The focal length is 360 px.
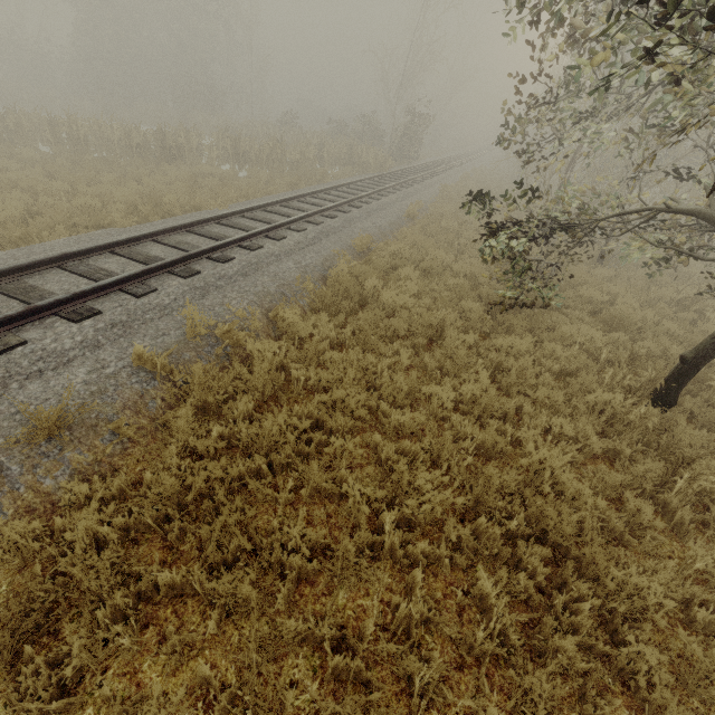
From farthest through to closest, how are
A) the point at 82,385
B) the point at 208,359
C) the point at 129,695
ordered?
1. the point at 208,359
2. the point at 82,385
3. the point at 129,695

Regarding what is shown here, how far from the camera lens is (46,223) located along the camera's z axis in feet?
28.6

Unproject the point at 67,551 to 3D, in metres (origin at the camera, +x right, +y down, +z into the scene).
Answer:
(-2.54, 1.70, 3.13)

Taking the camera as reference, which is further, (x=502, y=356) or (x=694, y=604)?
(x=502, y=356)

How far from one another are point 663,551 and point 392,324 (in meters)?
5.00

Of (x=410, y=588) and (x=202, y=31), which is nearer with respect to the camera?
(x=410, y=588)

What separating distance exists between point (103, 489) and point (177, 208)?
33.1ft

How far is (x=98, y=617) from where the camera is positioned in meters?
2.76

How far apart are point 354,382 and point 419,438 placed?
1.20 m

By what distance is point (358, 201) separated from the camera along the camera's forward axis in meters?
14.2

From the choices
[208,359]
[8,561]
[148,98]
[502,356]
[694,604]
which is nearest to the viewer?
[8,561]

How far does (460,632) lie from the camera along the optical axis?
327 cm

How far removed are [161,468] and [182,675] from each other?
6.20 ft

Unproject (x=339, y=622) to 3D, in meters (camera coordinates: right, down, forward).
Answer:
(-0.16, 2.31, 3.11)

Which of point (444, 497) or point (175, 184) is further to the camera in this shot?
point (175, 184)

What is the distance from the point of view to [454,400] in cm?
579

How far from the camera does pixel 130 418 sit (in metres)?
4.45

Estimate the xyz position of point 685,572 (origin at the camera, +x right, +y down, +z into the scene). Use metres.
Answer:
(3.46, 2.27, 3.77)

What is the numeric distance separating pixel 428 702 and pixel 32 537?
12.2ft

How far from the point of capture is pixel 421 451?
4539 mm

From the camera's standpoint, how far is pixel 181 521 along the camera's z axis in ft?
12.4

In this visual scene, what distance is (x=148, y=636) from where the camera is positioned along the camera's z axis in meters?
2.97

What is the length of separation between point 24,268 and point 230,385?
14.9 feet
